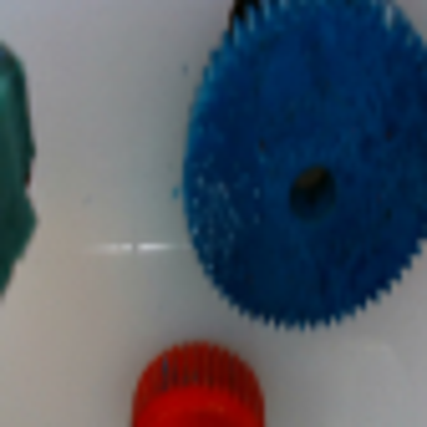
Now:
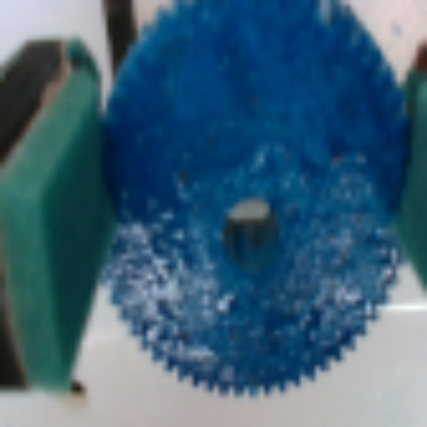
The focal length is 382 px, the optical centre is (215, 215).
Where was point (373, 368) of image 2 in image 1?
out of view
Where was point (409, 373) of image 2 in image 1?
out of view
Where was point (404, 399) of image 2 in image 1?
out of view
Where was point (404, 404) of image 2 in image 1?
out of view
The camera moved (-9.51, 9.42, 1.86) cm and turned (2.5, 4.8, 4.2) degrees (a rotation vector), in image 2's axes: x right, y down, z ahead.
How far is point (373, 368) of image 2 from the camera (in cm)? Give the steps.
In image 1: out of view, so can't triangulate
Depth ≈ 32.4 cm
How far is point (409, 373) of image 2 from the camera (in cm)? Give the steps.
In image 1: out of view, so can't triangulate
Depth ≈ 32.7 cm
